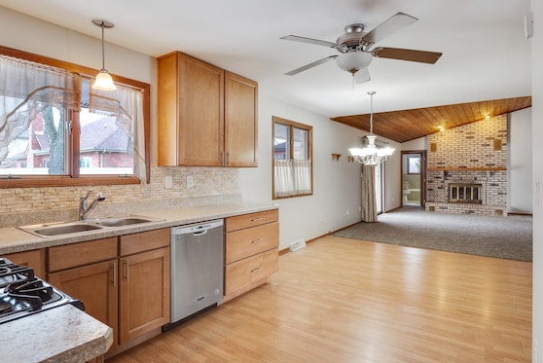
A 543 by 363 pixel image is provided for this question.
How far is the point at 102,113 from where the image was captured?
9.04 ft

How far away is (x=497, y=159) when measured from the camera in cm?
914

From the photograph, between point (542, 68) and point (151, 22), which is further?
point (151, 22)

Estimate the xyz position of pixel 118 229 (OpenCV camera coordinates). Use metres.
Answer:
(-1.04, 0.32, 2.16)

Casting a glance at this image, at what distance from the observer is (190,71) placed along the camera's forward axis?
300cm

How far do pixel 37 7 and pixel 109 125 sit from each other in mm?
970

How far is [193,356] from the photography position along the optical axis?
227 centimetres

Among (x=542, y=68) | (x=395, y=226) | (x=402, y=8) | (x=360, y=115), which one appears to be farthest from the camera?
(x=395, y=226)

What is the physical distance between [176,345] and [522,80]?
4643mm

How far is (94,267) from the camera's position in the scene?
205cm

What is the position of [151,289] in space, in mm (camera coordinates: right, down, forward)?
(-897, 804, 2398)

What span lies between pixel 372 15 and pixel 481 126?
8.99 m

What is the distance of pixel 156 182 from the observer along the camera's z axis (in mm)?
3089

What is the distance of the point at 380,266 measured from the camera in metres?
4.42

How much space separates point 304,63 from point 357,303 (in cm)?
247

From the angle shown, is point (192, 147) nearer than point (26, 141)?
No

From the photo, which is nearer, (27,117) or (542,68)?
(542,68)

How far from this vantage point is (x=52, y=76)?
2364mm

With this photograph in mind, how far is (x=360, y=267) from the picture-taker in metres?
4.37

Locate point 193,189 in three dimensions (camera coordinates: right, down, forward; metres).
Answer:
(-0.85, 0.08, 3.47)

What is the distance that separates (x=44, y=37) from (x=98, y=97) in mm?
540

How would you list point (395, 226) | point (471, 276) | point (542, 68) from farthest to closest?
point (395, 226) > point (471, 276) > point (542, 68)

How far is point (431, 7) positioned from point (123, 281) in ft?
9.21
